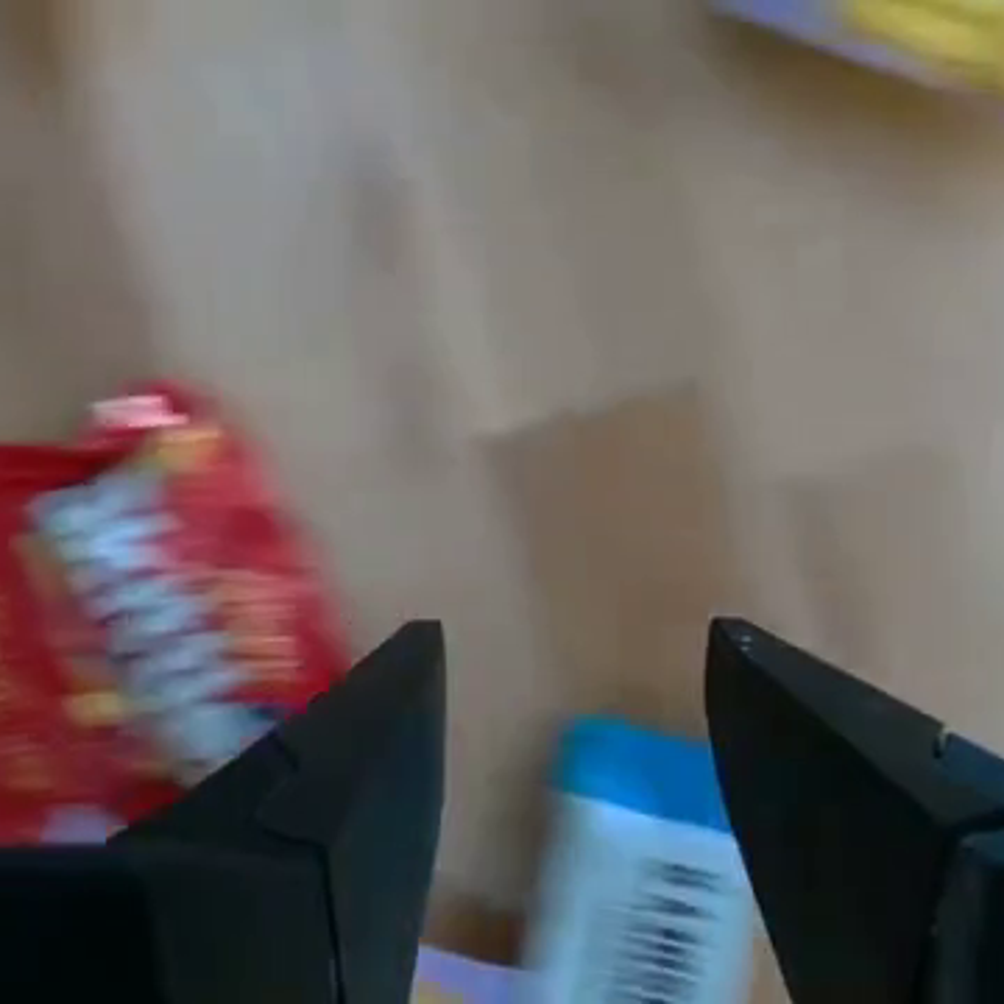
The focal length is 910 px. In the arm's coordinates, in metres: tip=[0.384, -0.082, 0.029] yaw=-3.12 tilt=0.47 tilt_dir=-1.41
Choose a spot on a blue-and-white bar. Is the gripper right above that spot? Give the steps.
Blue-and-white bar: at (640, 879)
Spot straight below the gripper: (585, 642)
Error right in the image ≈ 0.007 m
Error up in the image ≈ -0.034 m
Image right, in the arm's axes = (cos(yaw), sin(yaw)) = (cos(-3.12), sin(-3.12)) = (-1.000, -0.022)
Image up, in the arm's axes = (-sin(yaw), cos(yaw)) = (0.022, -1.000)
Move = error right * image right + error up * image up = 0.007 * (-1.000, -0.022) + (-0.034) * (0.022, -1.000) = (-0.008, 0.034) m
Target = tip + move = (0.384, -0.082) + (-0.008, 0.034) = (0.376, -0.048) m
Length of the move = sqrt((-0.008)^2 + 0.034^2) = 0.035 m
Lined up (within 0.02 m)? 0.035 >= 0.02, so no
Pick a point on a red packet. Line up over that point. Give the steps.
Red packet: at (71, 628)
Spot straight below the gripper: (585, 642)
Error right in the image ≈ -0.077 m
Error up in the image ≈ 0.002 m
Image right, in the arm's axes = (cos(yaw), sin(yaw)) = (cos(-3.12), sin(-3.12)) = (-1.000, -0.022)
Image up, in the arm's axes = (-sin(yaw), cos(yaw)) = (0.022, -1.000)
Move = error right * image right + error up * image up = -0.077 * (-1.000, -0.022) + 0.002 * (0.022, -1.000) = (0.077, 0.000) m
Target = tip + move = (0.384, -0.082) + (0.077, 0.000) = (0.461, -0.082) m
Length of the move = sqrt(0.077^2 + 0.000^2) = 0.077 m
Lined up before moving (within 0.02 m)? 0.077 >= 0.02, so no
